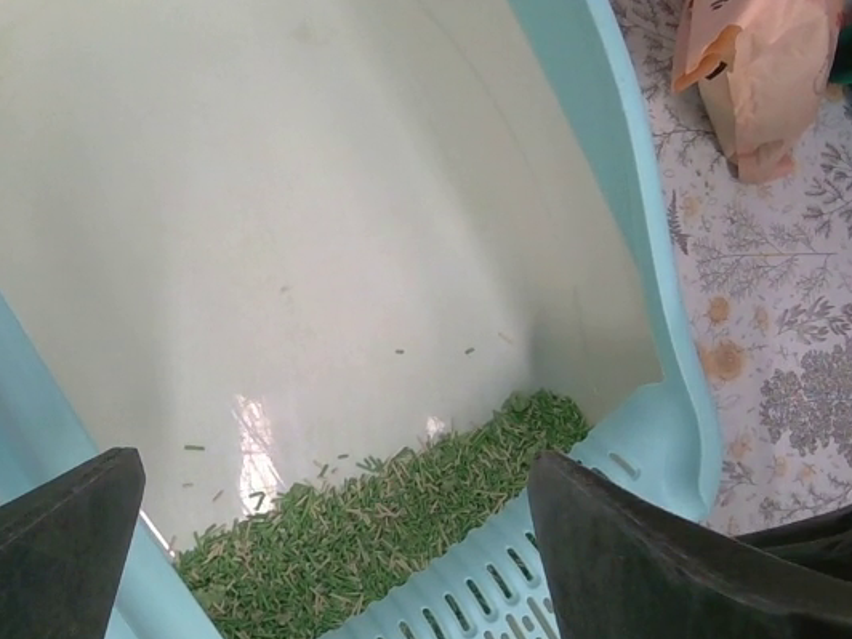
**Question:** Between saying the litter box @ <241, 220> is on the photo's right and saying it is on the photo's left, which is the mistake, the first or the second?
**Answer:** the first

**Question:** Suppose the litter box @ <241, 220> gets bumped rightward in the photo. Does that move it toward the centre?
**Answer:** yes

